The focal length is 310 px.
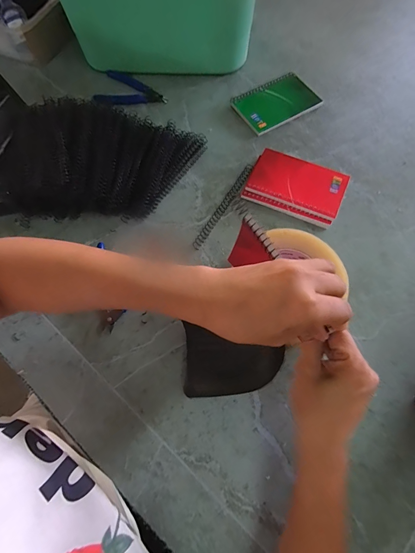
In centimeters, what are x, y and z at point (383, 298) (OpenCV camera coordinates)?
(22.4, 2.8, 39.2)

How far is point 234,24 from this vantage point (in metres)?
0.492

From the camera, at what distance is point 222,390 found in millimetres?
327

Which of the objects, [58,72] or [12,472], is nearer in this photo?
[12,472]

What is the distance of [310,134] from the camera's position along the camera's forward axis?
0.507 meters

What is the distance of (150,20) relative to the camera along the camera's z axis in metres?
0.483

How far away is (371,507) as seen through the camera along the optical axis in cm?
31.1

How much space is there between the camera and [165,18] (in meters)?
0.480

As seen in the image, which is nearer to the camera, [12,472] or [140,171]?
[12,472]

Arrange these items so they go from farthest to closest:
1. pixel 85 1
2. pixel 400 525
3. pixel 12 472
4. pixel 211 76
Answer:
pixel 211 76 > pixel 85 1 > pixel 400 525 > pixel 12 472

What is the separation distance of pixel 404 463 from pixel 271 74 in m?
0.616

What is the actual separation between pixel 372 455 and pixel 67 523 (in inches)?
11.70

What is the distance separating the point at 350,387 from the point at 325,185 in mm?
307

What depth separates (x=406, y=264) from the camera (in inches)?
16.14

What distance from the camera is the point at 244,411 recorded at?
0.348 m

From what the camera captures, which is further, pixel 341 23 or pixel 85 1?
pixel 341 23

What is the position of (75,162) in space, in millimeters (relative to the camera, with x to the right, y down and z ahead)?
(-176, -153, 412)

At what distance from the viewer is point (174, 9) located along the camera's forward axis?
468 millimetres

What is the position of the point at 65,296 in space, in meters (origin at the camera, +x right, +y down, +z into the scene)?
(-0.117, 0.017, 0.255)

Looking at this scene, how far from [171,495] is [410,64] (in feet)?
2.606

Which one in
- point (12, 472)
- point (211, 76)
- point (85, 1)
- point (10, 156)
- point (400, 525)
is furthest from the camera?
point (211, 76)

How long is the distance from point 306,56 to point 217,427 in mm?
652

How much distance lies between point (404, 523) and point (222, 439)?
19.4 cm
